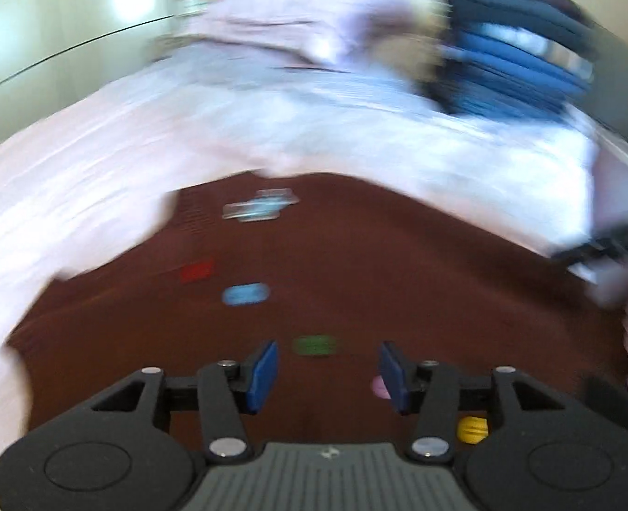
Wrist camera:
the green button seen at x=315, y=345 depth: 24.1 cm
lens-to-point at x=254, y=88 distance: 79.5 cm
the cardigan seen at x=336, y=270 camera distance: 29.4 cm
foreground pick, the point at x=395, y=60 vs the point at x=186, y=116: the point at x=186, y=116
the point at x=405, y=295 camera depth: 27.3 cm
z offset the point at x=425, y=293 from the point at x=332, y=361: 4.3 cm
